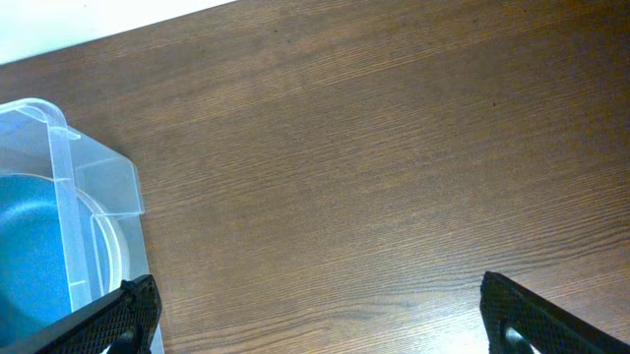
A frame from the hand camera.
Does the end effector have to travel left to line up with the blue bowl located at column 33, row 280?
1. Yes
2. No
1
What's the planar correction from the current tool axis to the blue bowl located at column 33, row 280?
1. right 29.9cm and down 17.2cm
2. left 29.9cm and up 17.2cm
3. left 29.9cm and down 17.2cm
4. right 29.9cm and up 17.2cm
3
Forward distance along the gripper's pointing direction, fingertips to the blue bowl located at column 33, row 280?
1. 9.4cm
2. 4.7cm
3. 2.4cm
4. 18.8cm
4
